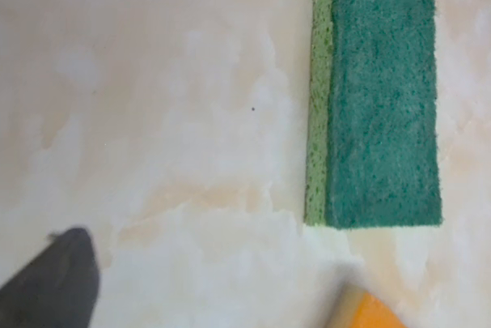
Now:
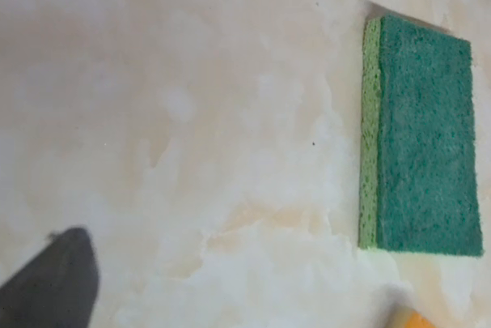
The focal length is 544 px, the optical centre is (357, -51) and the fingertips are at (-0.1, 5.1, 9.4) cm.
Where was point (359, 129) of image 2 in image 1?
[307, 90]
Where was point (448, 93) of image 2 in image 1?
[408, 47]
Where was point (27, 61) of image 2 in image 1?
out of view
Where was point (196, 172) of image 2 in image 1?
[105, 150]
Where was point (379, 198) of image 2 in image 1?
[329, 169]
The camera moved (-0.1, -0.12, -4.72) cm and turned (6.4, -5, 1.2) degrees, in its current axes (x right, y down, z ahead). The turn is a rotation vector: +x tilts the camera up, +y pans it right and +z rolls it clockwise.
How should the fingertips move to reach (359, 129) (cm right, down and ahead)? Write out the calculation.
Same point in image 1: (307, 90)
Lens distortion: small, but non-square pixels can throw off triangulation
Depth ~ 30.4 cm
Right of the camera ~ 0.1 cm
Down from the camera ~ 9.4 cm
Offset = (right, down, depth) - fingertips = (0.1, 9.4, 30.4) - (-0.1, 5.1, 9.4) = (0.2, 4.3, 21.0) cm
Between the fingers? no
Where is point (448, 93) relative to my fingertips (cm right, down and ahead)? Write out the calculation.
Same point in image 1: (408, 47)
Lens distortion: small, but non-square pixels can throw off triangulation
Depth ~ 32.5 cm
Right of the camera ~ 5.5 cm
Down from the camera ~ 8.1 cm
Offset = (right, down, depth) - fingertips = (5.5, 8.1, 32.5) - (-0.1, 5.1, 9.4) = (5.6, 3.0, 23.1) cm
Between the fingers? no
